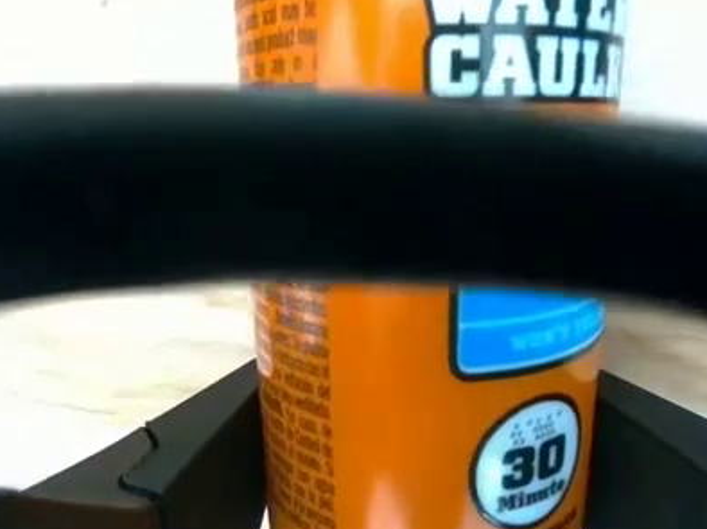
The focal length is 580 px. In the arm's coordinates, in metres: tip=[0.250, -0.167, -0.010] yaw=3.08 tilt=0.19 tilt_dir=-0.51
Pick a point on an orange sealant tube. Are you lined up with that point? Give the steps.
Orange sealant tube: at (427, 391)
Going straight down, the gripper lands at: (420, 384)
Gap right in the image: about 0.004 m
Gap up in the image: about 0.018 m
Image right, in the arm's axes = (cos(yaw), sin(yaw)) = (cos(3.08), sin(3.08)) = (-0.998, 0.062)
Image up, in the arm's axes = (-sin(yaw), cos(yaw)) = (-0.062, -0.998)
Move = gap right * image right + gap up * image up = 0.004 * (-0.998, 0.062) + 0.018 * (-0.062, -0.998) = (-0.005, -0.018) m
Goal = tip + move = (0.250, -0.167) + (-0.005, -0.018) = (0.245, -0.185) m
Length of the move = sqrt((-0.005)^2 + (-0.018)^2) = 0.019 m
Lined up (within 0.02 m)? 0.019 < 0.02, so yes
